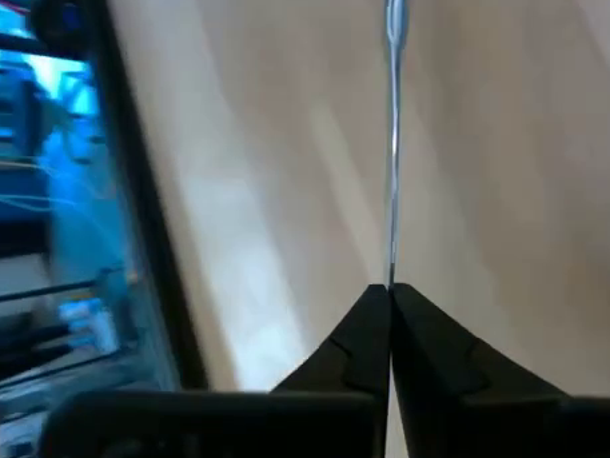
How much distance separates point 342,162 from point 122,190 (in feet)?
0.599

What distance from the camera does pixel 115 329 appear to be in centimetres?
270.8

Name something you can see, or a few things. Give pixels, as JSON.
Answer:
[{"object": "thin silver metal knife", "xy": [394, 132]}]

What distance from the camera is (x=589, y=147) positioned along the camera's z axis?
9.8cm

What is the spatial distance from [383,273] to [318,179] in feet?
0.154

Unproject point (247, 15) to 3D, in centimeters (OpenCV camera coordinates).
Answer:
(-2.6, -9.7, 19.7)

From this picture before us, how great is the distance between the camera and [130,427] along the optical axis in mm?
36

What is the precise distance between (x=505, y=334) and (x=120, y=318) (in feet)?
9.592

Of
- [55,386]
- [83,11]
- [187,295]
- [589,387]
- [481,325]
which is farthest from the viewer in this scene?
[55,386]

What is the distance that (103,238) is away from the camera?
2867mm

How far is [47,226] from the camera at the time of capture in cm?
389.5

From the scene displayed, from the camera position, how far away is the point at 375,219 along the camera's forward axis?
15.3 cm

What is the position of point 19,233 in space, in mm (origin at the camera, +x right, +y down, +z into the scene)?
(-2462, 34, 3879)

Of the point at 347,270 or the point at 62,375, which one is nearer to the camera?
the point at 347,270

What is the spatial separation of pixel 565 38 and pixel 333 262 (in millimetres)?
107

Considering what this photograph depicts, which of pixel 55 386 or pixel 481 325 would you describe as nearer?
pixel 481 325

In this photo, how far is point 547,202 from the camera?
0.107m

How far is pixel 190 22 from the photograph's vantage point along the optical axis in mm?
237
